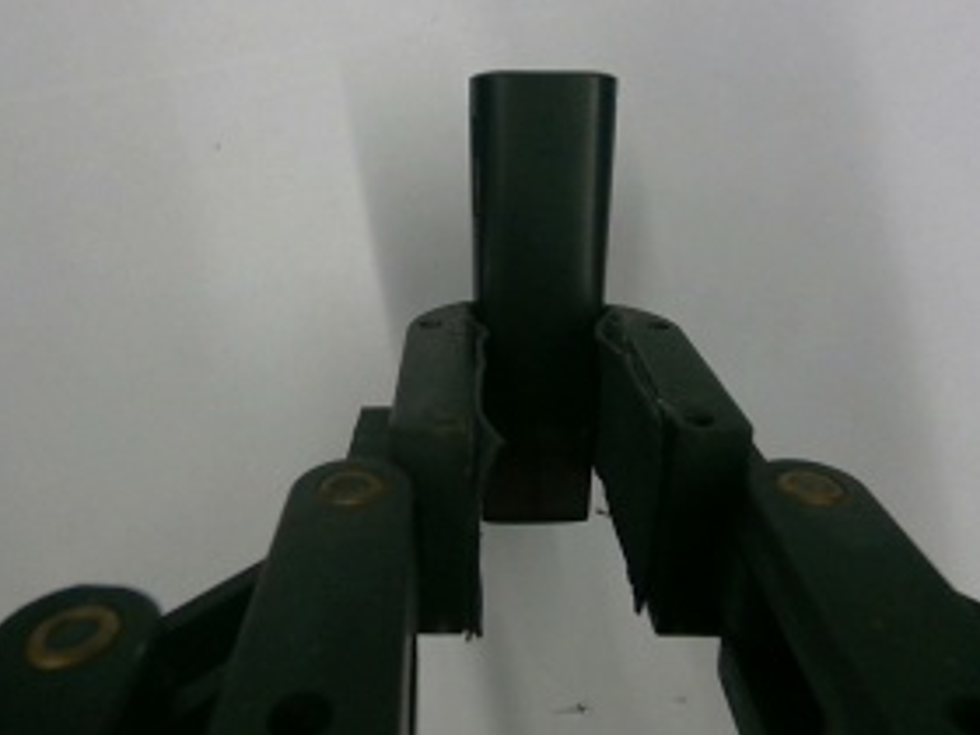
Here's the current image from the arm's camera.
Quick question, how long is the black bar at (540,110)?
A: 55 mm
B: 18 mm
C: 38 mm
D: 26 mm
A
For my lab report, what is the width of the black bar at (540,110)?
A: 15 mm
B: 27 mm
A
